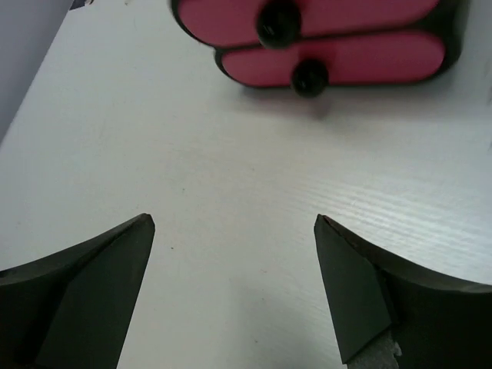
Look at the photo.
**Question:** Which way should the end effector shift to line up with the round black knob at (279,18), left or right?
**Answer:** Right

**Question:** How deep is the round black knob at (279,18) relative to the fingertips, in the gripper's pointing direction, in millimeters?
**Answer:** 116 mm

